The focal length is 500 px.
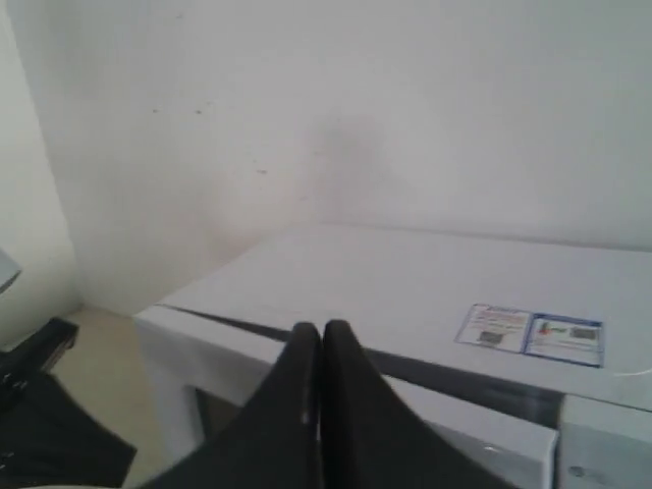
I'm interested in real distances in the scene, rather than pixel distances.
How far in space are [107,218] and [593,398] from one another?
0.89 m

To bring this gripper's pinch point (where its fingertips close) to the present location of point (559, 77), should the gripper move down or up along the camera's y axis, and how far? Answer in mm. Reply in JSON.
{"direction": "up", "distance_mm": 175}

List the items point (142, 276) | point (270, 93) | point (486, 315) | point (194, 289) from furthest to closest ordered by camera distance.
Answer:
point (142, 276), point (270, 93), point (194, 289), point (486, 315)

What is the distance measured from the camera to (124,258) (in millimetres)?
981

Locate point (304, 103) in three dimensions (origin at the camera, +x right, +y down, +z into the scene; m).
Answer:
(-0.027, -0.157, 0.658)

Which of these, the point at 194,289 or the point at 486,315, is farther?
the point at 194,289

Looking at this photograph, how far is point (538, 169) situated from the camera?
535 millimetres

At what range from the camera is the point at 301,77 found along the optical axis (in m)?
0.65

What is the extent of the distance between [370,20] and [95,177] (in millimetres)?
621

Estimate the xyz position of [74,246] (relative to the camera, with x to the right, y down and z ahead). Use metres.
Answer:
(-0.520, 0.048, 1.056)

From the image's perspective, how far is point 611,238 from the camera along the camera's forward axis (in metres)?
0.52

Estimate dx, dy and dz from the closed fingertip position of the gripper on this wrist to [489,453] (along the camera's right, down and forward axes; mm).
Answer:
(92, 96, 161)

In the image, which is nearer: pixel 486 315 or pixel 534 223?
pixel 486 315

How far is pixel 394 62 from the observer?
57.8 cm

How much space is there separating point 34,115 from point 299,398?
110.8 centimetres

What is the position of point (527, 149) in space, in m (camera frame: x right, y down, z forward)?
(0.215, -0.078, 0.535)

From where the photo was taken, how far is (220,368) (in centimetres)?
40.4

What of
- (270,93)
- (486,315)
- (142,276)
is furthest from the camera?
(142,276)

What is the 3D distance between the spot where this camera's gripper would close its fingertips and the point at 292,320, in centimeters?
30.7

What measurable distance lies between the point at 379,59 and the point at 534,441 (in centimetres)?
44.2

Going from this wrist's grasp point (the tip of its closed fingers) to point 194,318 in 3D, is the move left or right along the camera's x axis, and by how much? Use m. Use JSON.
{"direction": "left", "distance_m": 0.113}

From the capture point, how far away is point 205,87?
2.420 feet

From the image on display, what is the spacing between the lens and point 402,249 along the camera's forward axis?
0.57 metres

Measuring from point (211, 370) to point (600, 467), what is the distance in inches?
10.95

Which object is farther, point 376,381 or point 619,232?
point 619,232

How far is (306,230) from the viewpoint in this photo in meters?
0.68

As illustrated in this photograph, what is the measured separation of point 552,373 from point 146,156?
0.72 m
